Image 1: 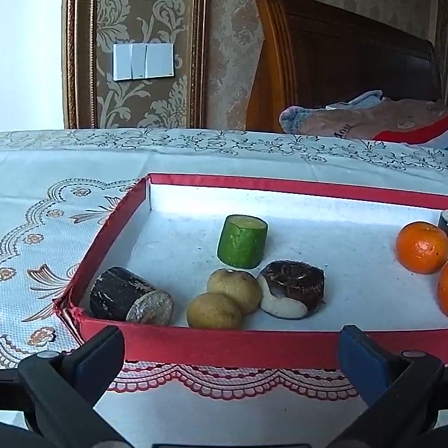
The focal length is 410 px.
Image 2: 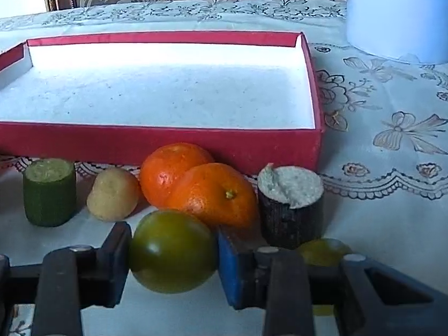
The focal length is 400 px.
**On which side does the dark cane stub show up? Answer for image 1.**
left

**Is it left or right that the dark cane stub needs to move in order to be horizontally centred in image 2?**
left

